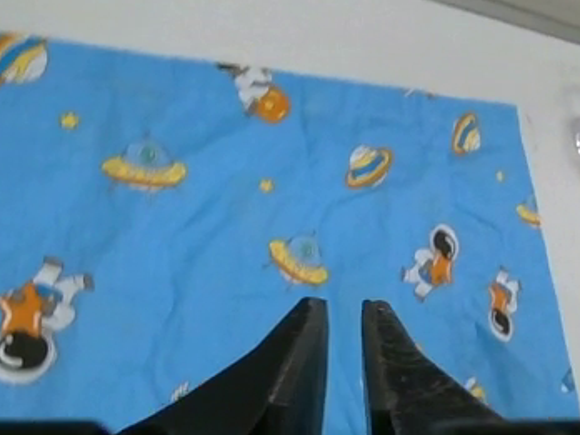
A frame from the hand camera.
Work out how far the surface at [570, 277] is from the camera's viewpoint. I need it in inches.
26.1 inches
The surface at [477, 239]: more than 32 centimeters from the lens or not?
yes
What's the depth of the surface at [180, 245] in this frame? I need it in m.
0.469 meters
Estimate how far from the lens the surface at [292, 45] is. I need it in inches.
22.3 inches
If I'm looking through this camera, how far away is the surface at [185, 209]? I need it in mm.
478 millimeters
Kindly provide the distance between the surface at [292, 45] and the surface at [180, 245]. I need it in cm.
20.9 centimeters
